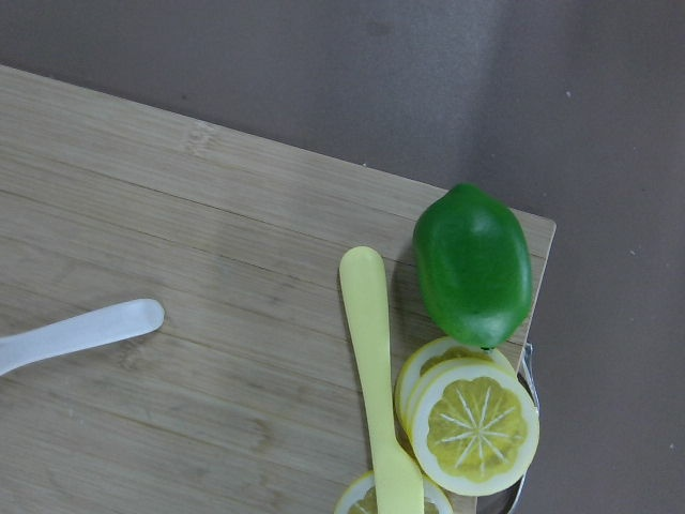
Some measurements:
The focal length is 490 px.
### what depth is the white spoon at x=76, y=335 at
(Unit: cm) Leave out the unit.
23.5

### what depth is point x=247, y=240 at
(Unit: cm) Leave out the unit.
25.4

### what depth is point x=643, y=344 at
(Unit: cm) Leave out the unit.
26.1

